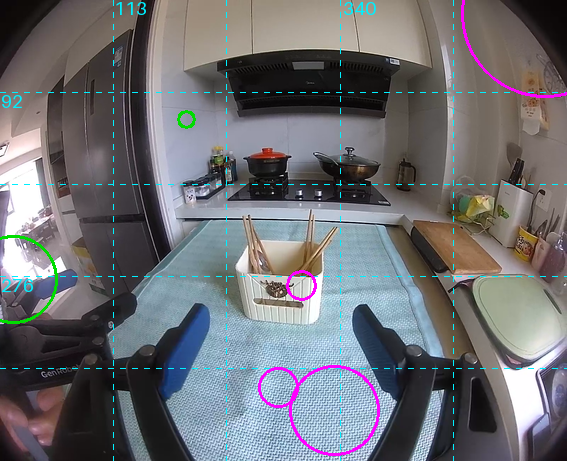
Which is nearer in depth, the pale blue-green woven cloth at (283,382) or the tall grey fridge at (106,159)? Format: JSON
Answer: {"result": "pale blue-green woven cloth"}
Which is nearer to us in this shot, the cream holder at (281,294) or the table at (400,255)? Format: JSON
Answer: {"result": "cream holder"}
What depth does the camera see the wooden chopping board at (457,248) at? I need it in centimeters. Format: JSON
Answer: {"result_cm": 49.4}
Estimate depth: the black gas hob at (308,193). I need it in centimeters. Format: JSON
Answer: {"result_cm": 104.3}
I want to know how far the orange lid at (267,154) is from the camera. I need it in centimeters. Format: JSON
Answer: {"result_cm": 104.2}
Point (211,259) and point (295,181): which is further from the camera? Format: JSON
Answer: {"result": "point (295,181)"}
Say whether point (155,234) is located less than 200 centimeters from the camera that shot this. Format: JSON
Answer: {"result": true}
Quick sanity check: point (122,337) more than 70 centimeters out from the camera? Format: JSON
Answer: {"result": false}
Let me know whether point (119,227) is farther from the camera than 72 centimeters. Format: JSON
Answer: {"result": true}
